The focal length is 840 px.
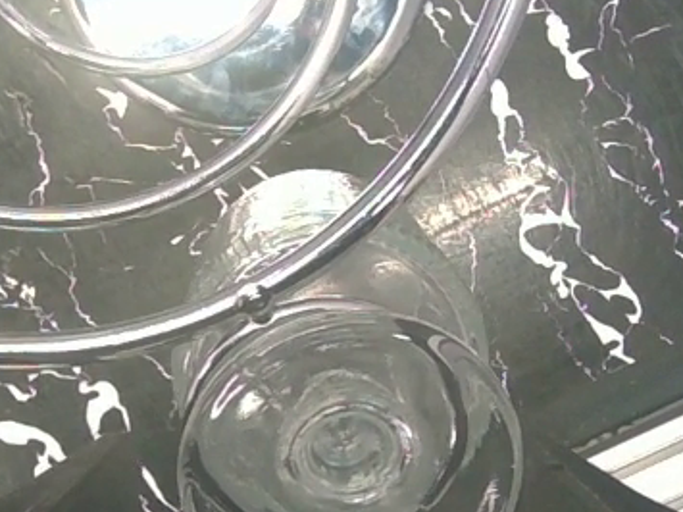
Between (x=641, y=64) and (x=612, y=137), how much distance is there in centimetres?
3.1

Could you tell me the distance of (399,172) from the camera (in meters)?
0.125

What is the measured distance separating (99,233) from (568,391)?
224 millimetres

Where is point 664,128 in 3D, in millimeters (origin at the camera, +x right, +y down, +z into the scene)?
(136, -53, 359)

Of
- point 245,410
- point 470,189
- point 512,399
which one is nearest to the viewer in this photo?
point 245,410

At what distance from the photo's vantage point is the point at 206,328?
12.5 centimetres

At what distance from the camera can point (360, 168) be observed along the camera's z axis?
1.180 ft

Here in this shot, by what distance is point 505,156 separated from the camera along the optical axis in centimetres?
36.0

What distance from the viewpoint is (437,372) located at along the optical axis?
0.127 meters

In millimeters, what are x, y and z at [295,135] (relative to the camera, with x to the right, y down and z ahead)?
(-19, -49, 355)

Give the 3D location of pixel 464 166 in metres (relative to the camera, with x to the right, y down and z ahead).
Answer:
(0.052, -0.037, 0.360)

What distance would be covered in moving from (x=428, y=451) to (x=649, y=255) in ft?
0.898

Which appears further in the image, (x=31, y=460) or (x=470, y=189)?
(x=31, y=460)

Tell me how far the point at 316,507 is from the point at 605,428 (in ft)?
0.969

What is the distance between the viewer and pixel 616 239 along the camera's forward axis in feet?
1.212

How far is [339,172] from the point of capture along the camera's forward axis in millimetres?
359

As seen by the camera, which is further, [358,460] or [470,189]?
[470,189]

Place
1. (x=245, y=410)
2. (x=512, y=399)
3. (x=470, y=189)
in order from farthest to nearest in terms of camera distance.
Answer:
(x=512, y=399) > (x=470, y=189) > (x=245, y=410)

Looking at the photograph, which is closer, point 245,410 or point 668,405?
point 245,410

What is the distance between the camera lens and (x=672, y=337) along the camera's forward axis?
38.1cm

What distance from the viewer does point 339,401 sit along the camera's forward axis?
0.415 ft

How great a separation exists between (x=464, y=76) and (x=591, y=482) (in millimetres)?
60

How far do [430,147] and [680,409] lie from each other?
1.039ft
